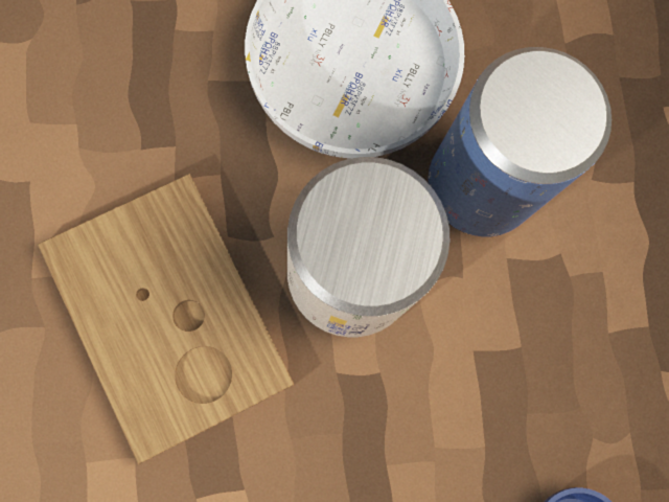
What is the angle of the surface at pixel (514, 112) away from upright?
Approximately 90 deg
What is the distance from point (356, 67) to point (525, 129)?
Approximately 6.1 inches
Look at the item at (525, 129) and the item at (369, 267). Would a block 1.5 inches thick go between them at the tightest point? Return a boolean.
False
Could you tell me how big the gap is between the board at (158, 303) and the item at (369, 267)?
Approximately 0.8 inches
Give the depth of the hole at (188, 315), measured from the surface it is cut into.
Approximately 0.2 inches
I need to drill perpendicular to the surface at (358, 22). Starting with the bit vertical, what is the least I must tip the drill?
Approximately 0 deg
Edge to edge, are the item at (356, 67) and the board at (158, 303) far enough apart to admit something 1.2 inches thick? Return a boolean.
True
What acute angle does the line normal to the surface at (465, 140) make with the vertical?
Approximately 90 deg
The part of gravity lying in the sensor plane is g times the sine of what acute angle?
Approximately 12 deg
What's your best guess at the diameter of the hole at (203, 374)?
Approximately 1.2 inches
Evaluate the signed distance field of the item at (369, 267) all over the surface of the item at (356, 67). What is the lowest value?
Approximately 1.1 inches
